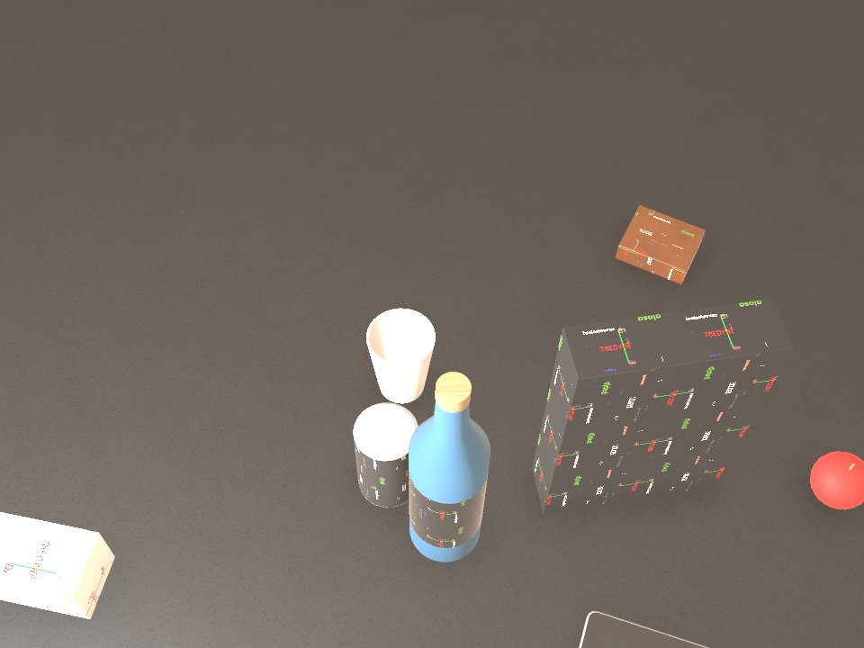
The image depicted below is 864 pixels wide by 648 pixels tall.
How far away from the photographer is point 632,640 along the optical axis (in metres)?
1.031

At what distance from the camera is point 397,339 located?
1176 mm

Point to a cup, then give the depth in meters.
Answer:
[400,346], 1.186 meters

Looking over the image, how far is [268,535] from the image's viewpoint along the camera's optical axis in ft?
3.596

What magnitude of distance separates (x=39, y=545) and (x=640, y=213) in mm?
807

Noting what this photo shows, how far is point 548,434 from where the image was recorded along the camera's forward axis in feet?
3.375

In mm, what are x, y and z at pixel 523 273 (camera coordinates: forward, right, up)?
(1295, 115, 64)

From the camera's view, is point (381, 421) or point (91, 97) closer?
point (381, 421)

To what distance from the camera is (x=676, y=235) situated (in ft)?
4.256

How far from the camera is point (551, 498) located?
1081 mm

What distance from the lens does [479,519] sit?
1037 mm

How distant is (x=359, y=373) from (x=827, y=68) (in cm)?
85.2

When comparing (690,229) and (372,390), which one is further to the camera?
(690,229)

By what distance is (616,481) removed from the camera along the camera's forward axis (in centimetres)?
107.3

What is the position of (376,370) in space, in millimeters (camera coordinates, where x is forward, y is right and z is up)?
(1140, -62, -52)

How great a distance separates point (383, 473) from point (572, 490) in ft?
0.658

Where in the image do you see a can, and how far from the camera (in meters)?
(383, 453), 1.017 meters

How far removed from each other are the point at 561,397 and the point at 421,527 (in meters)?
0.205

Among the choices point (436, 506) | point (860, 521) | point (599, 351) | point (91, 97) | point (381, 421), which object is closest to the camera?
point (599, 351)
